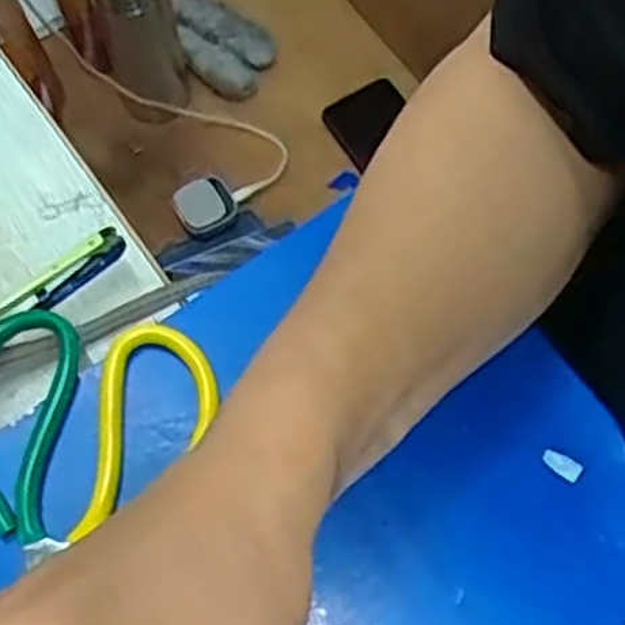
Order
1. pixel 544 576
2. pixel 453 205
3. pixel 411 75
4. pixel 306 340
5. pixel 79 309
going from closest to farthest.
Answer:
pixel 306 340
pixel 453 205
pixel 544 576
pixel 79 309
pixel 411 75

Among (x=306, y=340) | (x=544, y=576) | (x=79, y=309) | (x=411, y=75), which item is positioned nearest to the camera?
(x=306, y=340)

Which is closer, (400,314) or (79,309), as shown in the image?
(400,314)

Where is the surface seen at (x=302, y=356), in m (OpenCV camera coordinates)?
(-0.003, 0.014, 0.259)

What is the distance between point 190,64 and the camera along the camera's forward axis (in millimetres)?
955

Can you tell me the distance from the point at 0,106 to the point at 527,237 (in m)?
0.31

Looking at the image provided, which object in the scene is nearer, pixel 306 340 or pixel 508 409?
pixel 306 340

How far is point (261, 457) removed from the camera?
23.0cm

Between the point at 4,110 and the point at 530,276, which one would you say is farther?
the point at 4,110

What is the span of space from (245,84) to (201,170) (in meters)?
0.10

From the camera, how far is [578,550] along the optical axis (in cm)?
39.3

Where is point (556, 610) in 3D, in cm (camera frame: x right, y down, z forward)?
(10.8, 13.3, 38.4)

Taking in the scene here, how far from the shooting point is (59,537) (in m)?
0.37

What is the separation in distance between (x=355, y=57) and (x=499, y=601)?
0.71m

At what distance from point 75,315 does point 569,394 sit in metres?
0.24

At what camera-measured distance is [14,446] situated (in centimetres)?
38.8

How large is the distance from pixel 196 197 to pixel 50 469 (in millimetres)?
553

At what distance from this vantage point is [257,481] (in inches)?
8.86

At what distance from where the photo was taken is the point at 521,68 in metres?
0.34

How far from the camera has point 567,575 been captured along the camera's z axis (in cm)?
38.9

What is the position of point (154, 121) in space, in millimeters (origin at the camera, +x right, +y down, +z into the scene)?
(-183, -217, 1047)

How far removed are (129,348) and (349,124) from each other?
2.002 ft

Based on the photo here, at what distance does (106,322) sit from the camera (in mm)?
437
